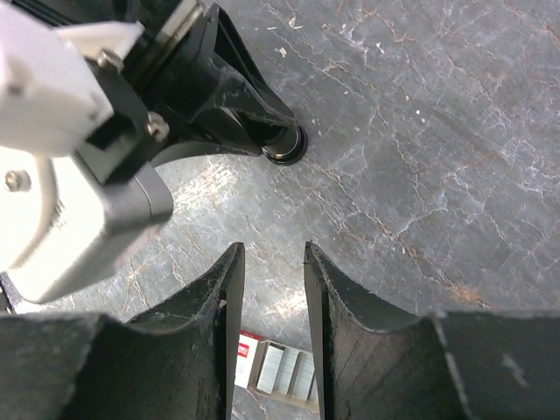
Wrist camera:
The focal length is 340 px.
Question: Roughly how far is the surface at (340, 27) from the surface at (371, 263) in the actual scene in centimetres? A rough figure will do. Just the number.
Answer: 19

Question: Roughly how far is the surface at (445, 272) from the surface at (176, 289) in the actual scene in centimetres? A rough figure will do. Just the number.
Answer: 21

Question: Depth reading at the surface at (176, 289) in centimetres? A rough figure will do. Just the number.
Answer: 29

Question: Estimate the distance between the camera and the surface at (557, 167). (Unit: centimetres) A rough figure will do. Just the number.
Answer: 23

Question: please estimate depth for the surface at (371, 263)
(Unit: centimetres) A rough figure will do. Just the number.
Answer: 26

